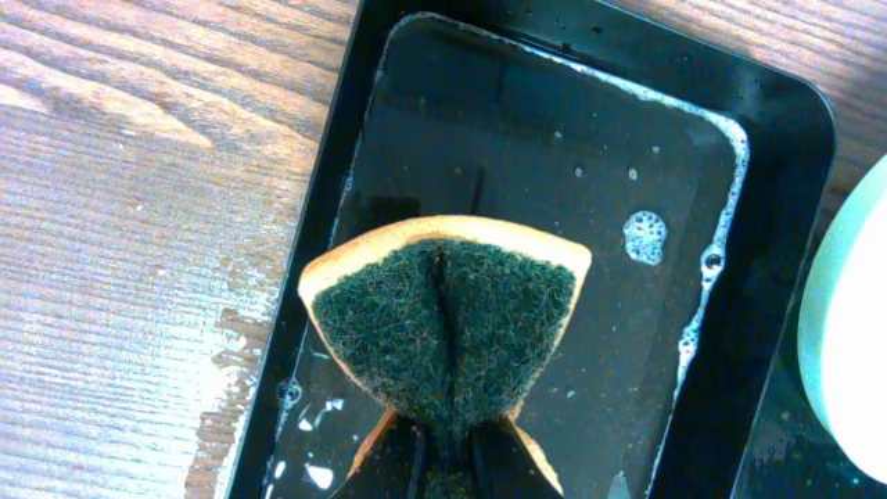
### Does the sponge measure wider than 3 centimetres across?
yes

